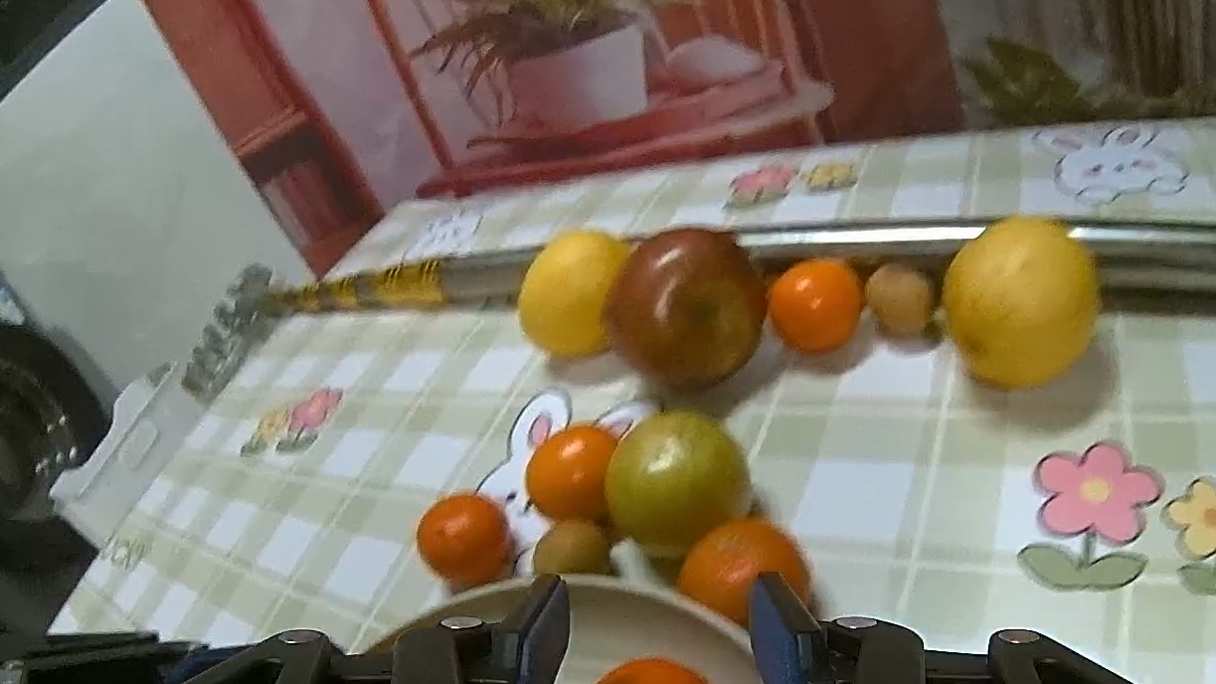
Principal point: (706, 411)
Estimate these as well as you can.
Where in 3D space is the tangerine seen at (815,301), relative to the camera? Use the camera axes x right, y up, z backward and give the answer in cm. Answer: (5.9, 4.4, -27.6)
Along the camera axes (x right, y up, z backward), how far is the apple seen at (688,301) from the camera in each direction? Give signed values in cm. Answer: (1.0, 4.3, -27.3)
